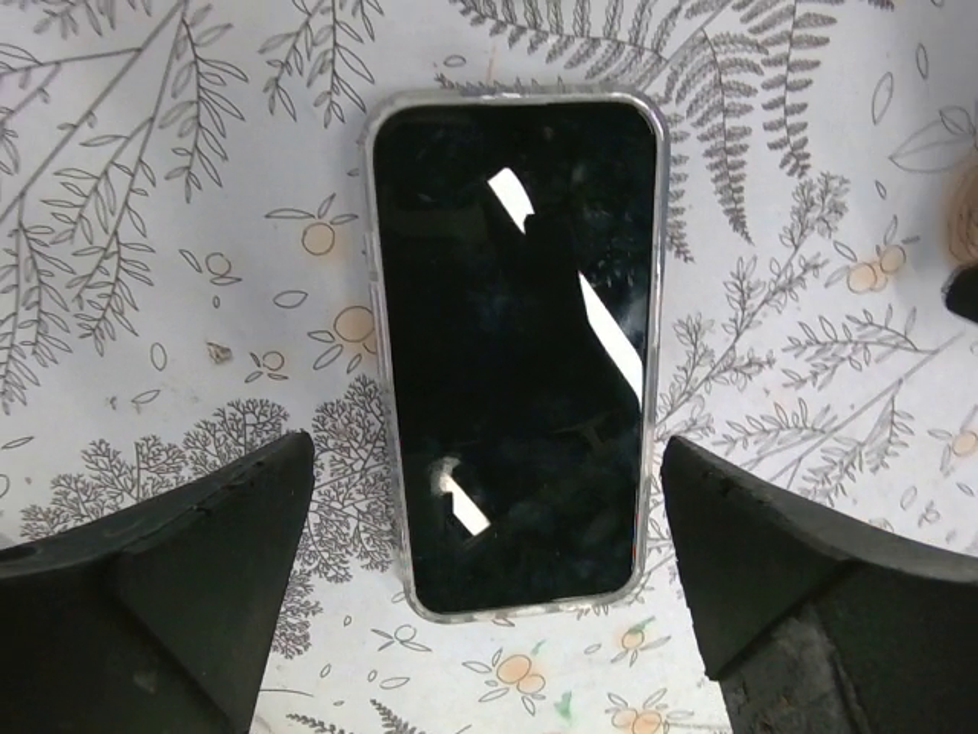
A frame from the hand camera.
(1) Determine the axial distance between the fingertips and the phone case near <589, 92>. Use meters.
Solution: 0.06 m.
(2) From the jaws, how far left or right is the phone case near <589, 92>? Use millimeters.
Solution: Right: 25 mm.
